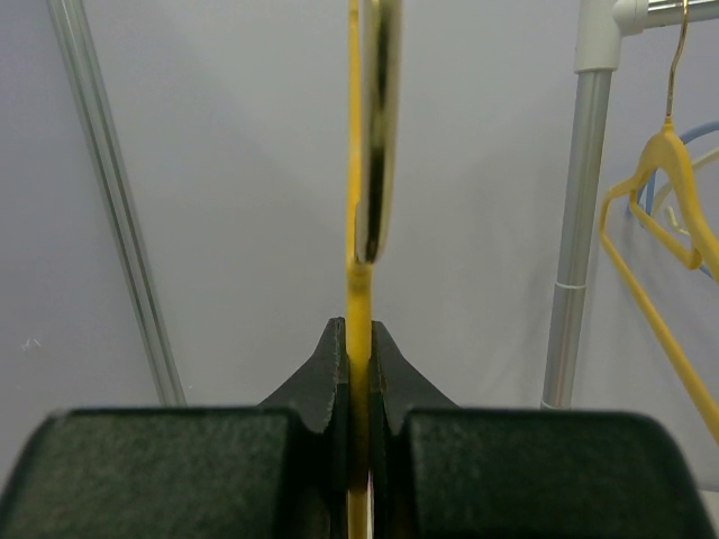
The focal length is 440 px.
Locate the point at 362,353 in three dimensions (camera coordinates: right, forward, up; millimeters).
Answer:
(0, 108, -19)

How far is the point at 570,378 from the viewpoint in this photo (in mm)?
344

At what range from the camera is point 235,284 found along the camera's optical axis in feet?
2.25

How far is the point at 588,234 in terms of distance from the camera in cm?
31.2

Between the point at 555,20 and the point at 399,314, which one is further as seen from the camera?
the point at 399,314

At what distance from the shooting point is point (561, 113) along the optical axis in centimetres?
48.2

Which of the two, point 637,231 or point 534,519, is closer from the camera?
point 534,519

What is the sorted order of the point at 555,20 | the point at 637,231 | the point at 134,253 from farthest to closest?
the point at 134,253
the point at 637,231
the point at 555,20

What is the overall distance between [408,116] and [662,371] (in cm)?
44.3

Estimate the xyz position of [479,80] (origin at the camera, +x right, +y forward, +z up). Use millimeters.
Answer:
(130, 495, 220)

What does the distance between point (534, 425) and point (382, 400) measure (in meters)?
0.05

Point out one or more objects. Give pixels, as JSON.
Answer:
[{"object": "hanger", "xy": [362, 168]}]

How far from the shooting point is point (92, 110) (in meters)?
0.65

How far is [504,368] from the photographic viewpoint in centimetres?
59.8

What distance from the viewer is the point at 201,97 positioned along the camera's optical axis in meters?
0.60

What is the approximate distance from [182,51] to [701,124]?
630 millimetres

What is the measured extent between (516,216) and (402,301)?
0.19 m

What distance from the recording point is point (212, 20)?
56.6 cm
